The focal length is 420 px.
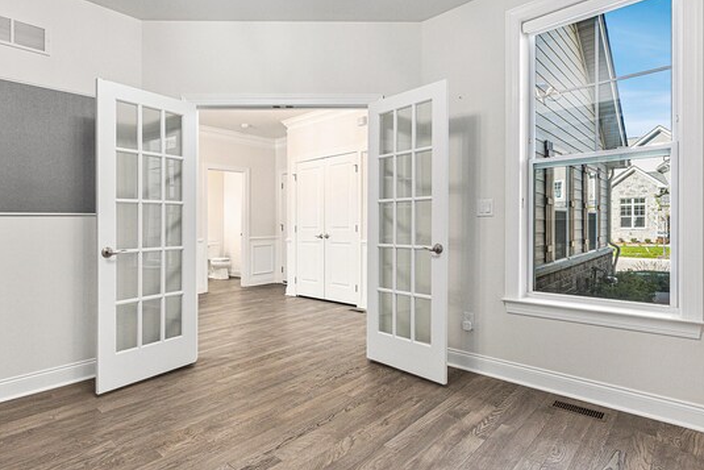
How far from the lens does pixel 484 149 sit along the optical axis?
10.0 ft

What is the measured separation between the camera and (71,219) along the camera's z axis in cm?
282

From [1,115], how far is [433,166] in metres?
2.78

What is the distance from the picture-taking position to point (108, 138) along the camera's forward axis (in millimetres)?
2641

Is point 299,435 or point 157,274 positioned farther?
point 157,274

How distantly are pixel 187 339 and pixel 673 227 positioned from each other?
10.6ft

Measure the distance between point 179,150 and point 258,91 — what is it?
78 centimetres

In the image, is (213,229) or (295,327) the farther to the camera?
(213,229)

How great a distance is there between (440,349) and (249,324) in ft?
7.80

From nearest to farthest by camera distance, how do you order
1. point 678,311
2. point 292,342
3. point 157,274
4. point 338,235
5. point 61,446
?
point 61,446, point 678,311, point 157,274, point 292,342, point 338,235

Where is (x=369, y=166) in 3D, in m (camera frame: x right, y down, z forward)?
(0.13, -0.55, 3.36)

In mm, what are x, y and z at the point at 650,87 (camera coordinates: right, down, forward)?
(1716, -851, 2469)

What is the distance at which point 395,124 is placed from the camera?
3161mm

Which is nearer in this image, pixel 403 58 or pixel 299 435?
pixel 299 435

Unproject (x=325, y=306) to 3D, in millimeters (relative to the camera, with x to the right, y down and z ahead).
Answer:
(-361, 953, 5645)

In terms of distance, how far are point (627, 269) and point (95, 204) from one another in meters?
3.51

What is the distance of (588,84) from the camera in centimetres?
271

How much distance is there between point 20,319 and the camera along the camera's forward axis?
2608 mm

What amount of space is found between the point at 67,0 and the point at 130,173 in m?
1.28

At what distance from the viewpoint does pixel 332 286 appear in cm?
596

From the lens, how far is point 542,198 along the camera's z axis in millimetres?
2967

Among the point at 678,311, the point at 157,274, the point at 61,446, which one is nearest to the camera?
the point at 61,446

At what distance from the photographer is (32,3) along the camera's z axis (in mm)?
2629
